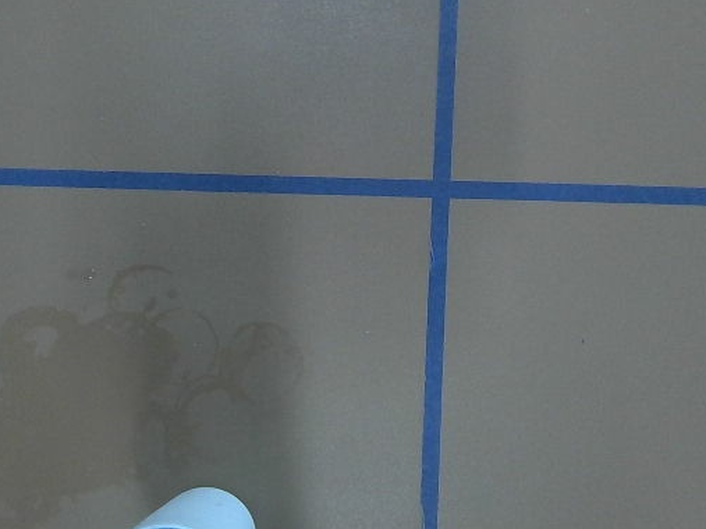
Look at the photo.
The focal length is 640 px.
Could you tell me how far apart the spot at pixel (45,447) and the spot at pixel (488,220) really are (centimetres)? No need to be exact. 29
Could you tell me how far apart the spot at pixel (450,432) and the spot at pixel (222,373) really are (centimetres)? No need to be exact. 13
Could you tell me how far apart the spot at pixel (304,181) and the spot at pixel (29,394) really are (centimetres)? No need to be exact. 20
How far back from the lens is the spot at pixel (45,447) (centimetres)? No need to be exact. 36
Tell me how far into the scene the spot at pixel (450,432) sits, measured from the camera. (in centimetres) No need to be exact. 37
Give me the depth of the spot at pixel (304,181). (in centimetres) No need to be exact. 37
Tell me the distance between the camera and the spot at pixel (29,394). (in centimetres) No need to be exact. 36
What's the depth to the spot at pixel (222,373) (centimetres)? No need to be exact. 37
